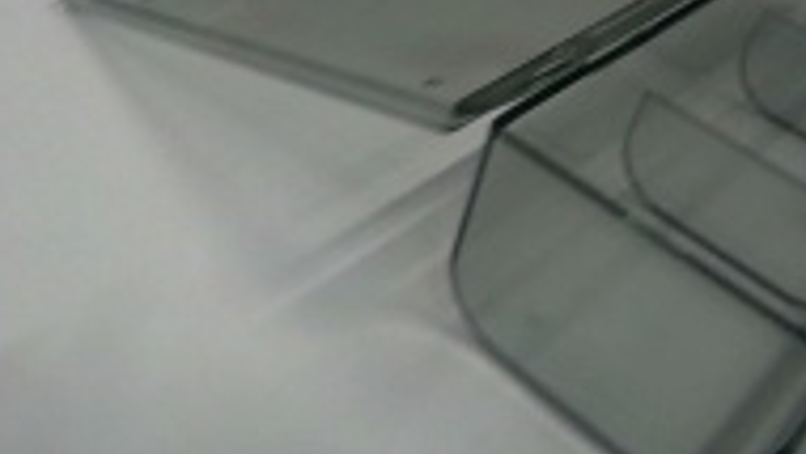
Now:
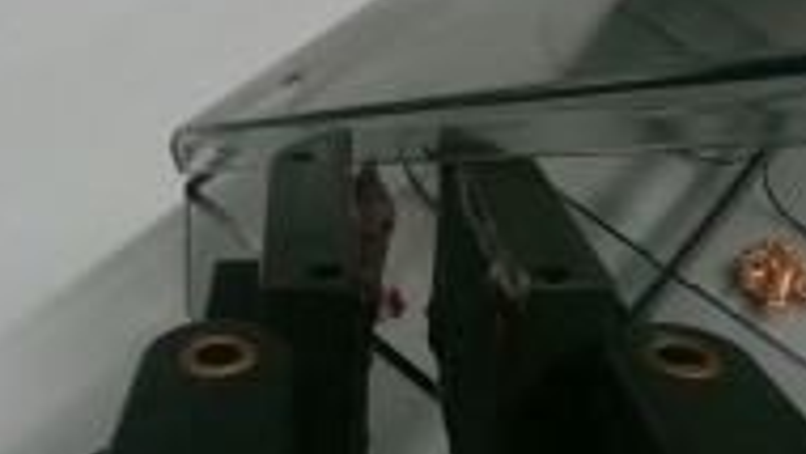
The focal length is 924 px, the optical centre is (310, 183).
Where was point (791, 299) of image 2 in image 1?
out of view
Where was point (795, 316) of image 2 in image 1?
out of view
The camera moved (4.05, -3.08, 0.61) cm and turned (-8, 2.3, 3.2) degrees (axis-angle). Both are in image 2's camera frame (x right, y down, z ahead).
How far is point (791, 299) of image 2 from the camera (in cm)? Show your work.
In image 1: out of view, so can't triangulate
Estimated depth ≈ 19.4 cm
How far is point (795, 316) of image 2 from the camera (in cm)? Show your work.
In image 1: out of view, so can't triangulate
Estimated depth ≈ 19.1 cm
